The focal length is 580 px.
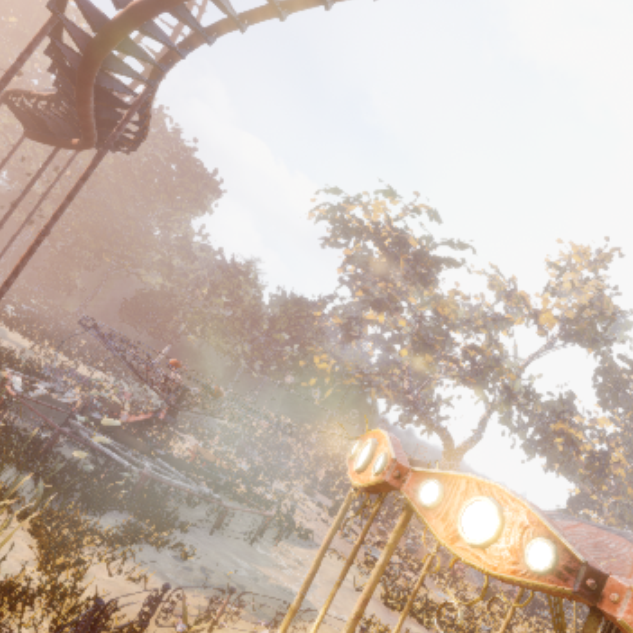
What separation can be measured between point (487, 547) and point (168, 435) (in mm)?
30847

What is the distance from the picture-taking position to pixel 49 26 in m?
12.9

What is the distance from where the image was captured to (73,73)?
14029mm

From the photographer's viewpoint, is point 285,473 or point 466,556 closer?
point 466,556

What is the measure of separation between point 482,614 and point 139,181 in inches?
2640

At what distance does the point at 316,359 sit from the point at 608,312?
105ft

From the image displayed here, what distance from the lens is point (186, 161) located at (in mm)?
80043

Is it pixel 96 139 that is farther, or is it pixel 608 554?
pixel 96 139

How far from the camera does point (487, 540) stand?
14.1 ft

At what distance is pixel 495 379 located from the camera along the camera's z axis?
55.1 meters

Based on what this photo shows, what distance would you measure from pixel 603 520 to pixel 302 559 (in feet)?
200

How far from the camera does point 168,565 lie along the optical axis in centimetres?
1547

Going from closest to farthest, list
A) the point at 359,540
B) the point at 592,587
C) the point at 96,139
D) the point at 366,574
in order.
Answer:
the point at 592,587
the point at 359,540
the point at 96,139
the point at 366,574

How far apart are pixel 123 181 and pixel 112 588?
75.4 meters

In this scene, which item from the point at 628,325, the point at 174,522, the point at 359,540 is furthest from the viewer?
the point at 628,325

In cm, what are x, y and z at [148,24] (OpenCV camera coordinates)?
(-298, -541, 1136)

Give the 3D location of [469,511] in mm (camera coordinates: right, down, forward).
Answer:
(1265, 1580, 4522)

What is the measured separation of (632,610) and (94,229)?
75.0 m

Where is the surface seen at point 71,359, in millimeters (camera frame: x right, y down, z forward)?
(-15344, 2825, 40122)

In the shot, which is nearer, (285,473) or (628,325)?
(285,473)

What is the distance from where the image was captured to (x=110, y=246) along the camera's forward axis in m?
77.8

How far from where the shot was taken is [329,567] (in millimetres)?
23500

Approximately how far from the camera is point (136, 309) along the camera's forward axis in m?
68.0
